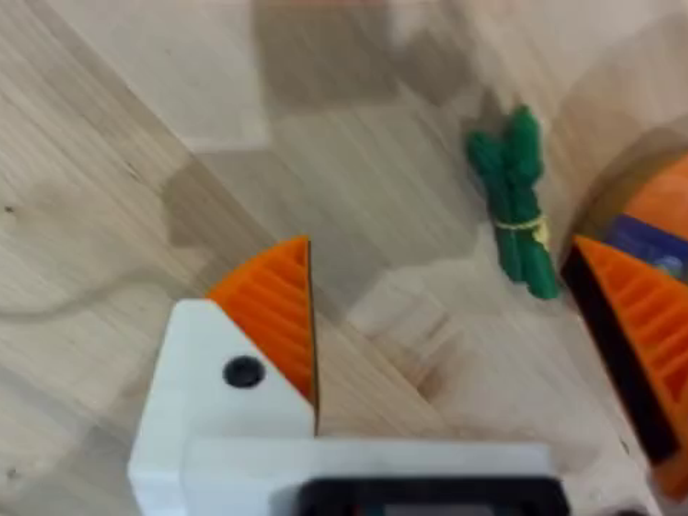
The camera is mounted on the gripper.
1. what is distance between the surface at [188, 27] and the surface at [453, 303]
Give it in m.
0.165 m
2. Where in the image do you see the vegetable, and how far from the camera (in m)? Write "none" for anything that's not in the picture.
[513, 201], 0.233 m
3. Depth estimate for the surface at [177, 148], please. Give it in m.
0.192 m
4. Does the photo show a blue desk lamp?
no
